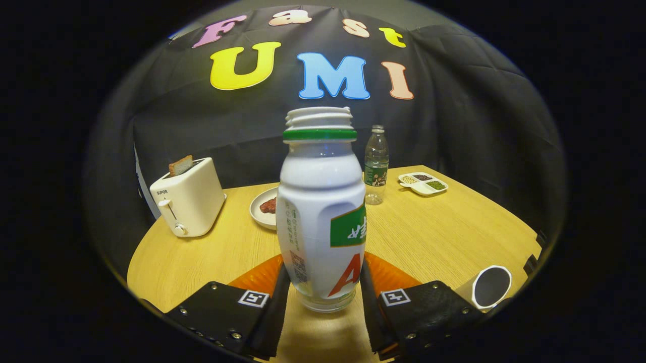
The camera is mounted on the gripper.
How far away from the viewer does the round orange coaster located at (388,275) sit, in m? 0.089
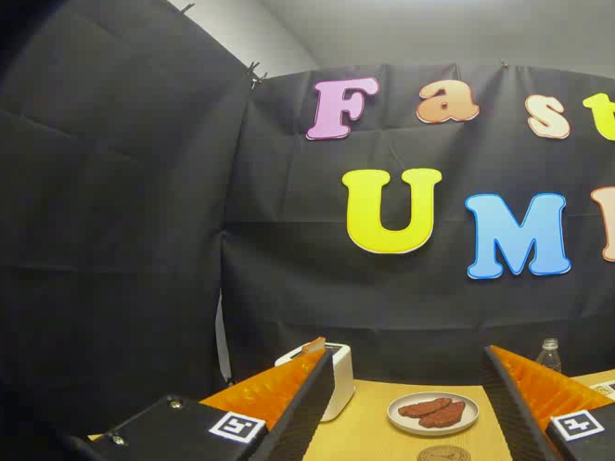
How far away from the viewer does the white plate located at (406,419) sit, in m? 0.510
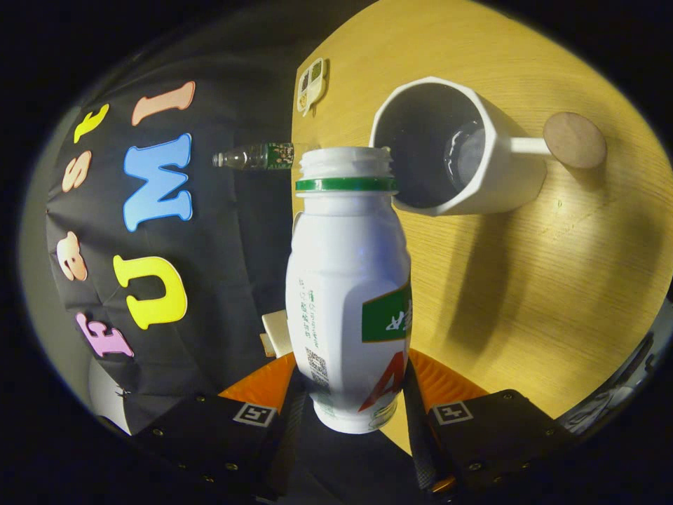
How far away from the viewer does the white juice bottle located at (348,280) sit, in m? 0.074
